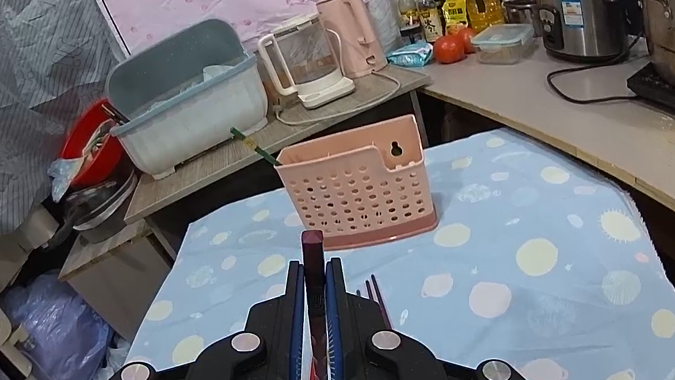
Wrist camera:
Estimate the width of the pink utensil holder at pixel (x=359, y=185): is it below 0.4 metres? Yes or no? Yes
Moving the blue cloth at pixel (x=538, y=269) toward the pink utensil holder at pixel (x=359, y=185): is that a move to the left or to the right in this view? Left
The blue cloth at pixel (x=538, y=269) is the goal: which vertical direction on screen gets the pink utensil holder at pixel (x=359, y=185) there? Down
